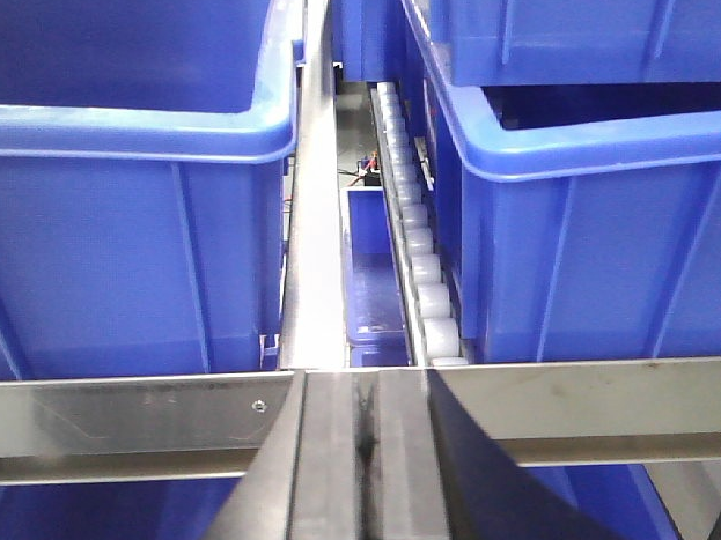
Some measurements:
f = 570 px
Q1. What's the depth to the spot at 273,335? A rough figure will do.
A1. 339 mm

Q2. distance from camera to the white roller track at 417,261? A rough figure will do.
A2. 478 mm

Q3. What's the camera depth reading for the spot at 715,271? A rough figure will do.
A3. 307 mm

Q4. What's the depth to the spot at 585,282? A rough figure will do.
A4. 311 mm

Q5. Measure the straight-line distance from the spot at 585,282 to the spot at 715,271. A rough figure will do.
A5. 68 mm

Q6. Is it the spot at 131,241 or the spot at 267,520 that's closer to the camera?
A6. the spot at 267,520

